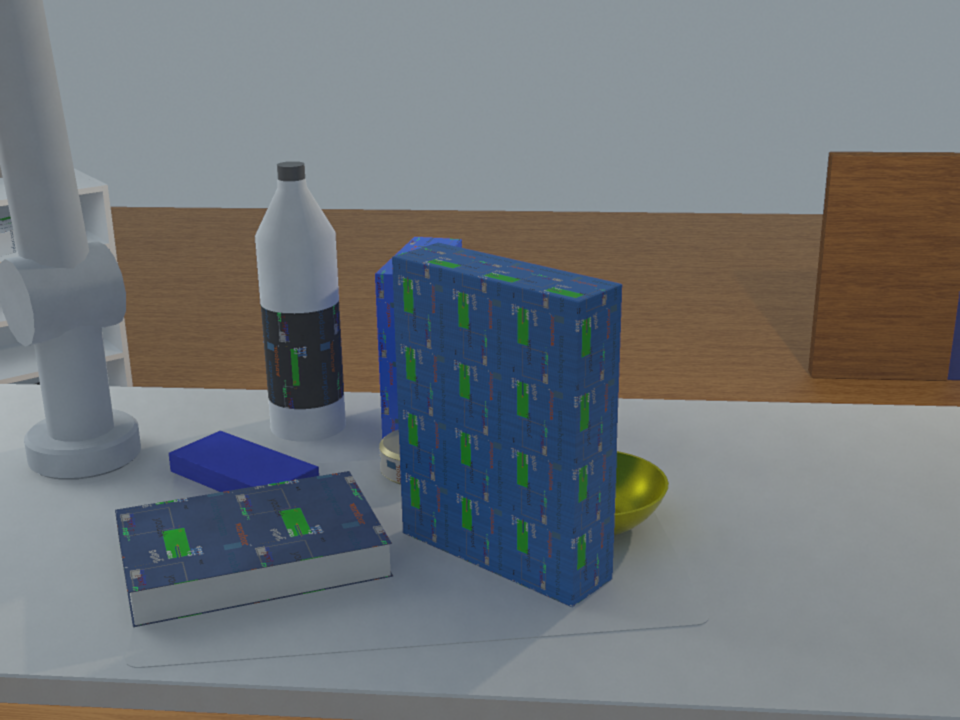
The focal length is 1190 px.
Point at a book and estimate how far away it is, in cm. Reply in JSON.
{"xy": [248, 547], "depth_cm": 107.1}
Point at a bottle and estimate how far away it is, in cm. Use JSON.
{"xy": [300, 312], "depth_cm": 131.2}
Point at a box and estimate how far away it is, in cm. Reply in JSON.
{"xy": [235, 463], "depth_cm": 125.8}
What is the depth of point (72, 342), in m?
1.253
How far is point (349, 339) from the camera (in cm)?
404.5
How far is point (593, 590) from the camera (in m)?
1.057
